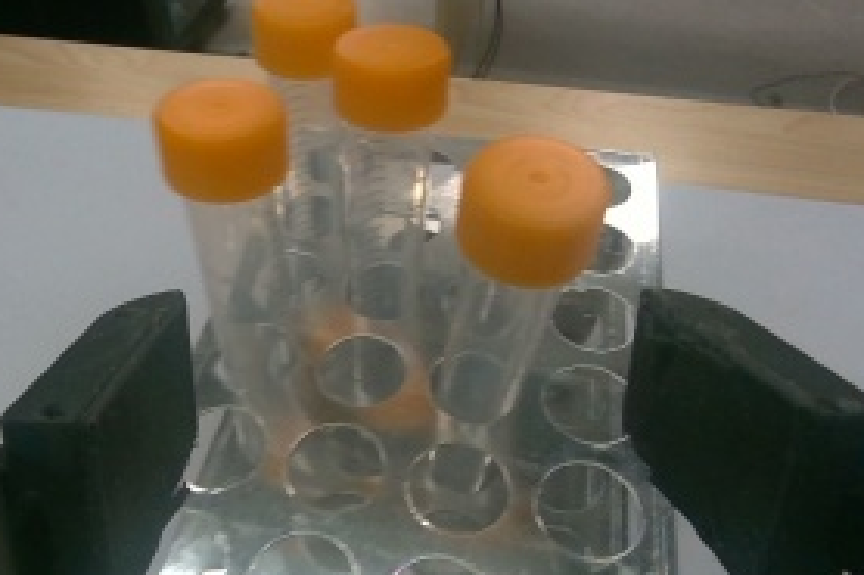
(1) In the real world, how wide is the cap located at (219,116)? I need it in cm.
Solution: Width-wise, the cap located at (219,116) comes in at 1.9 cm.
